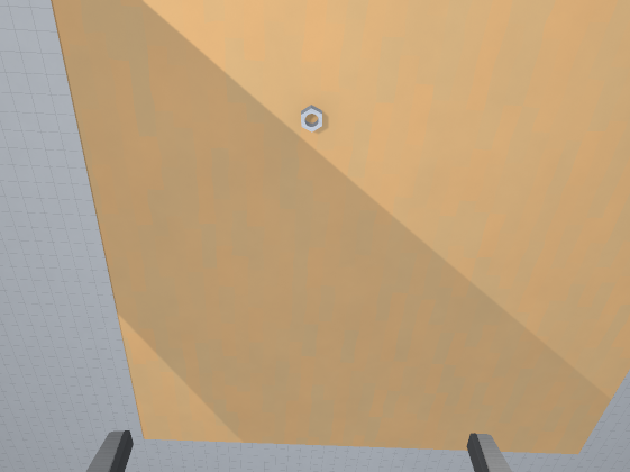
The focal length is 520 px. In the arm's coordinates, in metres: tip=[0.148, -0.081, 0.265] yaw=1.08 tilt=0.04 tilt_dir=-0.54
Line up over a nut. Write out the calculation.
Nut: pixel (312, 125)
Where the gripper would land: (302, 98)
Error right in the image ≈ 0.008 m
Error up in the image ≈ -0.019 m
Image right, in the arm's axes = (cos(yaw), sin(yaw)) = (cos(1.08), sin(1.08)) = (0.471, 0.882)
Image up, in the arm's axes = (-sin(yaw), cos(yaw)) = (-0.882, 0.471)
Move = error right * image right + error up * image up = 0.008 * (0.471, 0.882) + (-0.019) * (-0.882, 0.471) = (0.021, -0.002) m
Target = tip + move = (0.148, -0.081) + (0.021, -0.002) = (0.169, -0.083) m
Length of the move = sqrt(0.021^2 + (-0.002)^2) = 0.021 m
Lined up to begin with (within 0.02 m)? 0.021 >= 0.02, so no
